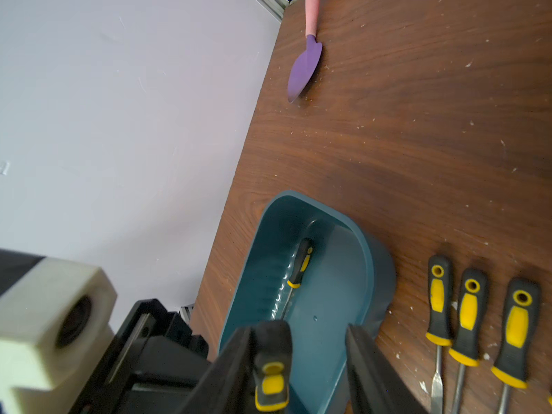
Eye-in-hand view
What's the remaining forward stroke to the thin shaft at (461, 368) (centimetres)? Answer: 4.2 centimetres
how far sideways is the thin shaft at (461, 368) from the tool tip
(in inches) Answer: 4.8 inches to the right
